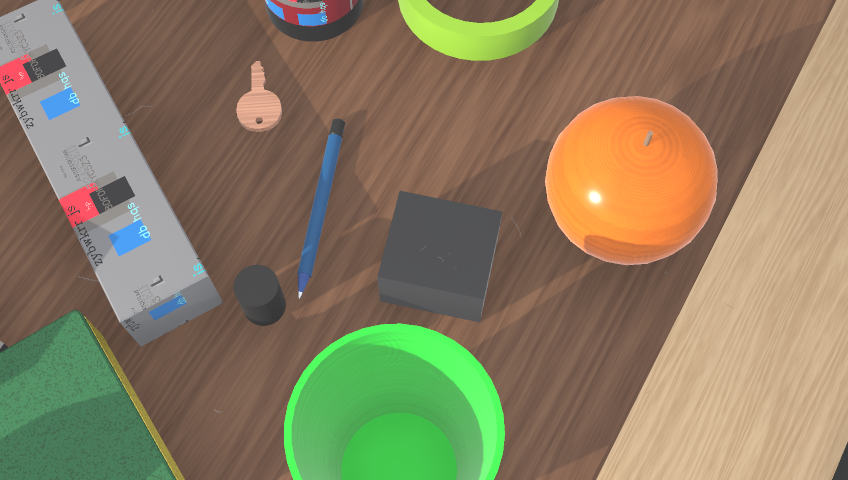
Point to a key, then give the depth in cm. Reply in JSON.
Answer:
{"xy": [259, 104], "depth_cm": 55.7}

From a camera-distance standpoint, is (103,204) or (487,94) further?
(487,94)

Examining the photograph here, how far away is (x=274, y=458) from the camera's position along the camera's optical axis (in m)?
0.486

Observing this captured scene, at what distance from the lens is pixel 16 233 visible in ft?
1.742

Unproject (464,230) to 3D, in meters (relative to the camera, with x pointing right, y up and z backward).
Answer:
(0.020, 0.005, -0.494)

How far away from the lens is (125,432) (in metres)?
0.453

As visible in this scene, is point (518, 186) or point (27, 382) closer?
point (27, 382)

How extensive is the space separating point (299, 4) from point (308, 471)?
258 millimetres

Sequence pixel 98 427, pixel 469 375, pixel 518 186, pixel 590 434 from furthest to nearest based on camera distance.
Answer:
pixel 518 186 > pixel 590 434 > pixel 98 427 > pixel 469 375

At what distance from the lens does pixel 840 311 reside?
1474 mm

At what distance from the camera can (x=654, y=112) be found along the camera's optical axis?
0.476 meters

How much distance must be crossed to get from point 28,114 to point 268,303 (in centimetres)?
15.8

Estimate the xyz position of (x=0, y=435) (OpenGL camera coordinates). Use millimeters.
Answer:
(-188, -87, -452)

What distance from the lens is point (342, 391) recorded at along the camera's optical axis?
444 millimetres

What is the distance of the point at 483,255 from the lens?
0.489m

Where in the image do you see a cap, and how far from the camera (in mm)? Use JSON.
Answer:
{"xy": [259, 295], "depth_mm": 487}

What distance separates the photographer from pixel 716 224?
53.4cm

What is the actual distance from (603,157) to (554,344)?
0.329ft

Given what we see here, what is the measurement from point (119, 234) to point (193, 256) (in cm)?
3.8
